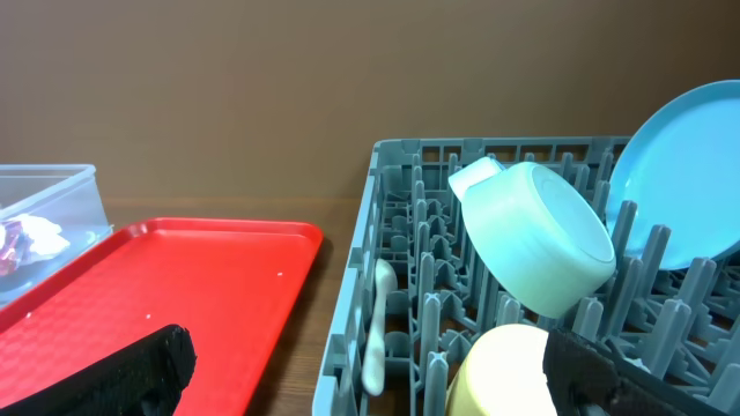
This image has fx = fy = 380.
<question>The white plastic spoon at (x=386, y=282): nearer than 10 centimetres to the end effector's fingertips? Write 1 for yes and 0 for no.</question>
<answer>0</answer>
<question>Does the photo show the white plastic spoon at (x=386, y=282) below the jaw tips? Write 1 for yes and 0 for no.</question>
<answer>0</answer>
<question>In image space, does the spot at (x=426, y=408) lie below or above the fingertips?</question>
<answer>below</answer>
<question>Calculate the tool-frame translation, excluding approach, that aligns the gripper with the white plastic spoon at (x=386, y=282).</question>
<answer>1.8 centimetres to the right; 14.6 centimetres down</answer>
